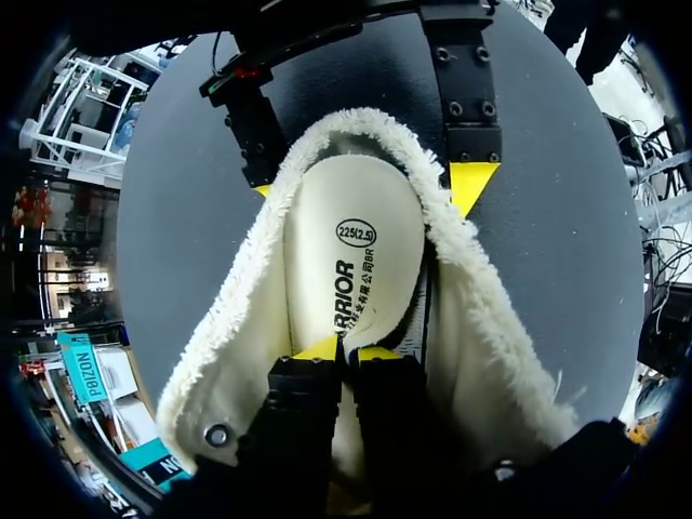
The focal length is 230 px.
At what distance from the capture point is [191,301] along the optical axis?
0.549ft

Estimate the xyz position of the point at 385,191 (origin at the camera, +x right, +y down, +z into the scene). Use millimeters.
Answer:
(14, -23, 83)

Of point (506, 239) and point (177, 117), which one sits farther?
point (177, 117)

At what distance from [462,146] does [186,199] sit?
0.223 m

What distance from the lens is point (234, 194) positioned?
0.151 m

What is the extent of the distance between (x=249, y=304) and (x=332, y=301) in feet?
0.132

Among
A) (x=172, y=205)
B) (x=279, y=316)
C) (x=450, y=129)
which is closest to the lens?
(x=450, y=129)

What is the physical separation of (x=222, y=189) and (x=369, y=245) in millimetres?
135

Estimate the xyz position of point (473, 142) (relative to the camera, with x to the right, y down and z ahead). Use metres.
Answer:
(0.042, -0.038, 0.063)

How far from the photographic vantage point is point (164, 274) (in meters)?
0.186

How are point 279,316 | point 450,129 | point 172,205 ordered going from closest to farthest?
point 450,129 < point 279,316 < point 172,205

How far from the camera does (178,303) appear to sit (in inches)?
6.93

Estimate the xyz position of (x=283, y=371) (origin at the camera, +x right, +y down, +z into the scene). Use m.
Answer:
(-0.021, 0.038, 0.066)

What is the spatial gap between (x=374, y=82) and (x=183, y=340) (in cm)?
27.9

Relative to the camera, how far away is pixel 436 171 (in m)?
0.069

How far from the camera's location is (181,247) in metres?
0.174

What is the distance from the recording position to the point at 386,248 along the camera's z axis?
90 millimetres

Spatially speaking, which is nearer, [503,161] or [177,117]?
[503,161]

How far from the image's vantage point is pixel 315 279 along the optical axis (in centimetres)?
9.6

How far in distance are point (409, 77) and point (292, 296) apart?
5.91 inches

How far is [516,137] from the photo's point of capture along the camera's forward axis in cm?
9.3

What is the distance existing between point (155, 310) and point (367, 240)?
27.6cm

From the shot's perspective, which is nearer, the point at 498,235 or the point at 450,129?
the point at 450,129
